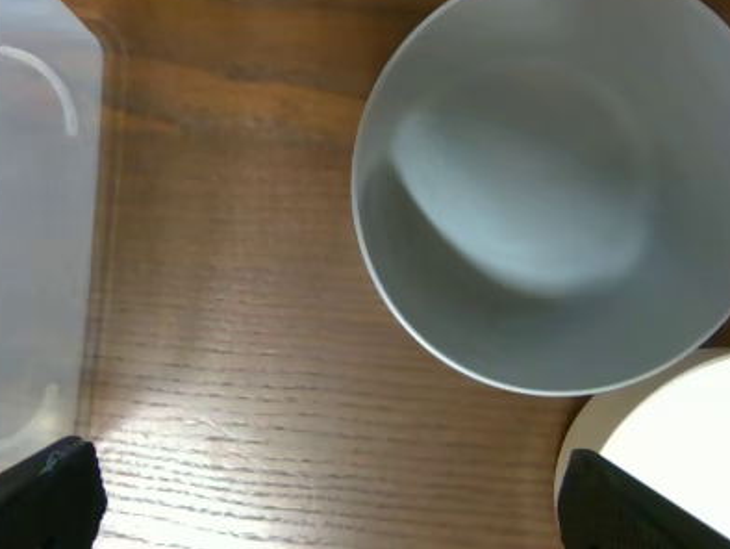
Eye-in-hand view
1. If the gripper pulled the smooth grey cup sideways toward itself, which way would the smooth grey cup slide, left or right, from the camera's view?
Left.
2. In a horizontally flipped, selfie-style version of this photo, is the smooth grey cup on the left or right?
Left.
